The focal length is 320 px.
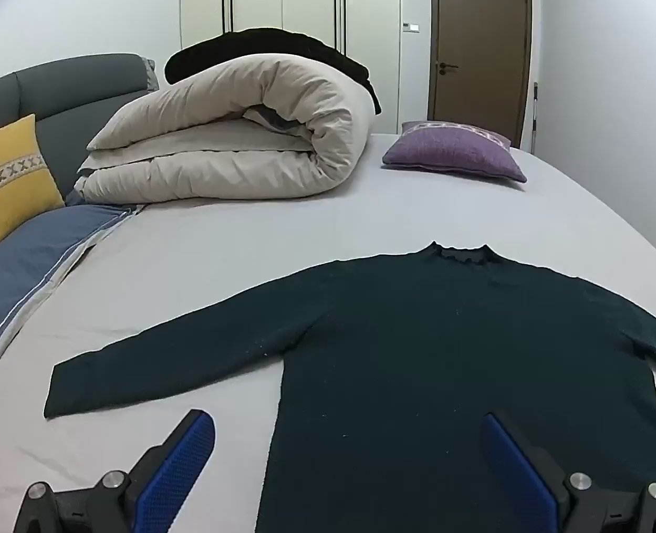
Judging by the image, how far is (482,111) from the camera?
2333 millimetres

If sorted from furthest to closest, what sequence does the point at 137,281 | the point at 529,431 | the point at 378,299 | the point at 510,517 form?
the point at 137,281 → the point at 378,299 → the point at 529,431 → the point at 510,517

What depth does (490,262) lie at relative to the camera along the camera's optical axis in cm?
48.9

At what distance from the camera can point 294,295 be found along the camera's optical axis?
0.434 meters

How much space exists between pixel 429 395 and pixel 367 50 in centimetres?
274.2

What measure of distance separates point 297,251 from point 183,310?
0.718 feet

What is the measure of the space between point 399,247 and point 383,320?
0.208m

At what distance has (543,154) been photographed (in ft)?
6.945

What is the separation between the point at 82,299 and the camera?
501 mm

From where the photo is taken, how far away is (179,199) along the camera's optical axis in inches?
33.78

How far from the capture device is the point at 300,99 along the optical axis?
26.13 inches

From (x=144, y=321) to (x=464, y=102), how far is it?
2831 millimetres

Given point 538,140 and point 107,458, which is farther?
point 538,140

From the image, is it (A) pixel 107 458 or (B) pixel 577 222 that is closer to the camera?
(A) pixel 107 458

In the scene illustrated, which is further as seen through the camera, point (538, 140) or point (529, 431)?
point (538, 140)

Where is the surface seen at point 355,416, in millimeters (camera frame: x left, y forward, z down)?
(-25, 279, 142)

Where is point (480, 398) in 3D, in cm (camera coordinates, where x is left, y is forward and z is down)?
(-15.7, 28.0, 13.1)

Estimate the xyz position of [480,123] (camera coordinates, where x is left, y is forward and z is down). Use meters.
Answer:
(-1.296, 2.397, -1.309)

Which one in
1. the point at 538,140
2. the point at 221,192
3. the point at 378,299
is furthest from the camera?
the point at 538,140

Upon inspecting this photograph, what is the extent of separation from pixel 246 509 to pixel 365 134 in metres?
0.850

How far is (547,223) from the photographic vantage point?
0.625 metres

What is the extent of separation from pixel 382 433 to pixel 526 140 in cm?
302.1

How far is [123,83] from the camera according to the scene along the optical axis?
126.7 cm
